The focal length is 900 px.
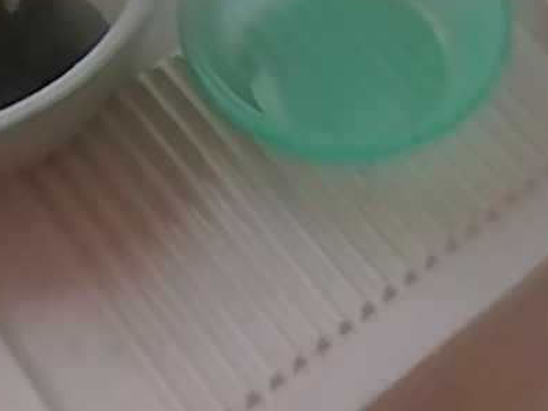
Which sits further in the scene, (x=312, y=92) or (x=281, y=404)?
(x=312, y=92)

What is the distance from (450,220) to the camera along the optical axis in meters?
0.622

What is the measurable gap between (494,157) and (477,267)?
0.086 m

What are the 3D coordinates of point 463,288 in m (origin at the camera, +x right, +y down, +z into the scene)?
(0.129, 0.057, 0.603)

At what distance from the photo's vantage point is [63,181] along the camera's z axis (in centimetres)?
64.9

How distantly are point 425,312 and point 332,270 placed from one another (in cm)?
6.9

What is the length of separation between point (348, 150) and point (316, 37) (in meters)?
0.123

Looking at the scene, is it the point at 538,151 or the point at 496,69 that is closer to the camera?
the point at 496,69

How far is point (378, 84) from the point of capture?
65.5 cm

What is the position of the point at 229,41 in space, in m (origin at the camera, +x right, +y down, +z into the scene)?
(-0.031, -0.118, 0.649)

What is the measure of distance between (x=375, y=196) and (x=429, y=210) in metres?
0.040

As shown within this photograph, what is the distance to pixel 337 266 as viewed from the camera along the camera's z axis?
0.608m

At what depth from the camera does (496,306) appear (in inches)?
23.55

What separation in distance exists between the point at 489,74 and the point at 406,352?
19.2 centimetres

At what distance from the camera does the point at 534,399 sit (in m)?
0.654

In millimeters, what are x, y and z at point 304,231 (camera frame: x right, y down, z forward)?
(21, 18, 617)

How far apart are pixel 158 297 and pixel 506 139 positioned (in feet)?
0.895

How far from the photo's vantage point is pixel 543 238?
0.616 meters

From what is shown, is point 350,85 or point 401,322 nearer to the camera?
point 401,322

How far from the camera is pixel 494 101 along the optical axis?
65.0 centimetres

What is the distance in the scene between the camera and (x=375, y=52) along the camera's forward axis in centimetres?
66.4
